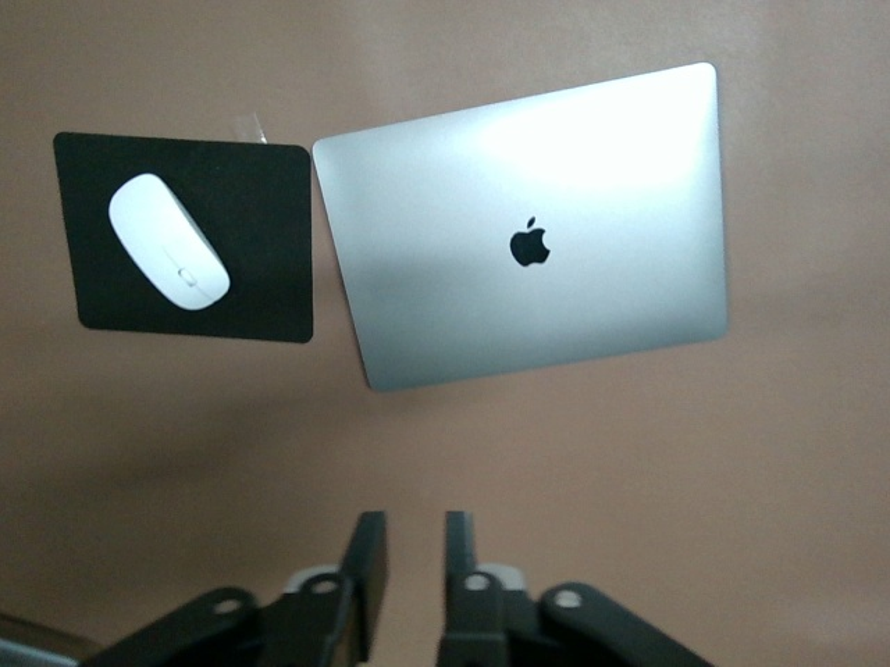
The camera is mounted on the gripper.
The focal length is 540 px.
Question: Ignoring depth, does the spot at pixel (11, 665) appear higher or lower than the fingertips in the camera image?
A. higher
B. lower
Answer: B. lower

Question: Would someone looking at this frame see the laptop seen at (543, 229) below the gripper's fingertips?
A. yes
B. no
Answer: B. no

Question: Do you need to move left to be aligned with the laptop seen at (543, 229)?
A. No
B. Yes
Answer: A. No

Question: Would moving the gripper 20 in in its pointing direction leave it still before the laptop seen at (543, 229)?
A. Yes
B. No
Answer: B. No

